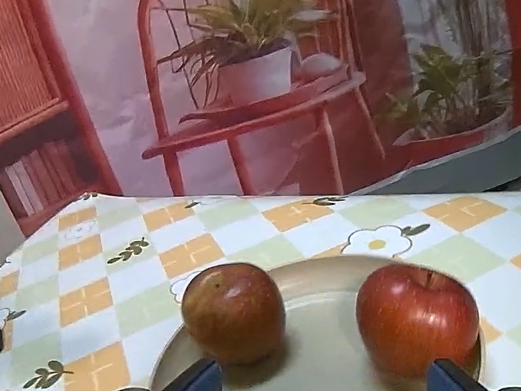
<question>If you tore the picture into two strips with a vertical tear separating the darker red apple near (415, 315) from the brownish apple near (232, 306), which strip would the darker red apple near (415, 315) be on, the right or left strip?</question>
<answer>right</answer>
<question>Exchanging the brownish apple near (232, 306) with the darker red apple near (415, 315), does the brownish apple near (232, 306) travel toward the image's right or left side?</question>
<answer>right</answer>
